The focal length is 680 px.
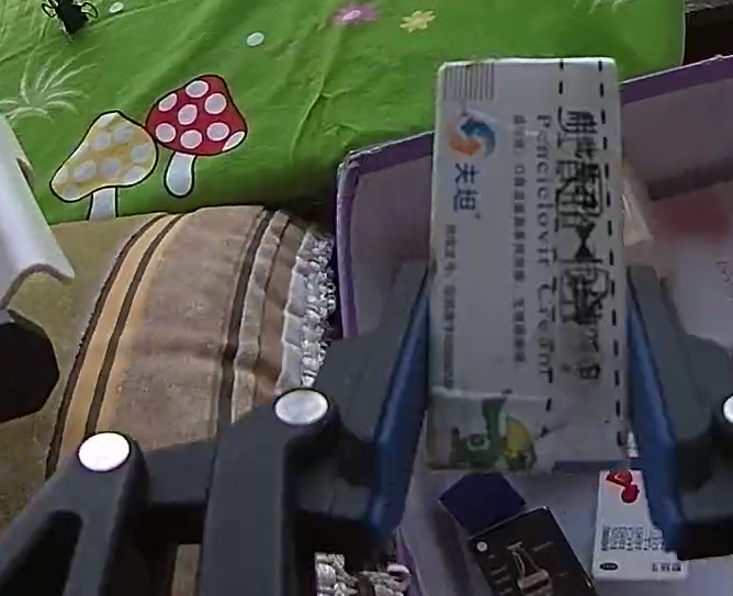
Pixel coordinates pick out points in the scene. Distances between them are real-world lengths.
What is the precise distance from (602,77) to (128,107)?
0.974 feet

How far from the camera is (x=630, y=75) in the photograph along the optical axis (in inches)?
10.86

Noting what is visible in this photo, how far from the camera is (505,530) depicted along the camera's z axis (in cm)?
28.1

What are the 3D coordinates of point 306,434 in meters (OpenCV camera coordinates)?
(-0.008, 0.017, 0.085)

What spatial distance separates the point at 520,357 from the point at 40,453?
0.14m

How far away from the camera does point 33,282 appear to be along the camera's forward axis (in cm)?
22.3

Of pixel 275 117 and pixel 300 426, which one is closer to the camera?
pixel 300 426

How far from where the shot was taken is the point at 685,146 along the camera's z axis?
0.30 meters

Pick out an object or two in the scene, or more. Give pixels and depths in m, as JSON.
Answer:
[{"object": "white medicine carton", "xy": [526, 235], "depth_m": 0.110}, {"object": "striped cushion", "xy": [169, 301], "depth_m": 0.224}]

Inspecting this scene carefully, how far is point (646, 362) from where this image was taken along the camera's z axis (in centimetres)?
9.2

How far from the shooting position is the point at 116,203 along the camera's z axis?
31.7cm

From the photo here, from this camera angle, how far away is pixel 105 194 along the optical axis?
0.32 metres

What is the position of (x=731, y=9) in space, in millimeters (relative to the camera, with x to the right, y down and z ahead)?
(589, -454, 907)

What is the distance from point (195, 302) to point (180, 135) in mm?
133

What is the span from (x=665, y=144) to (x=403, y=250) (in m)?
0.14

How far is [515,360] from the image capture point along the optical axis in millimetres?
108

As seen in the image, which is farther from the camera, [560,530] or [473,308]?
[560,530]

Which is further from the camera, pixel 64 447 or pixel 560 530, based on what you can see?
pixel 560 530
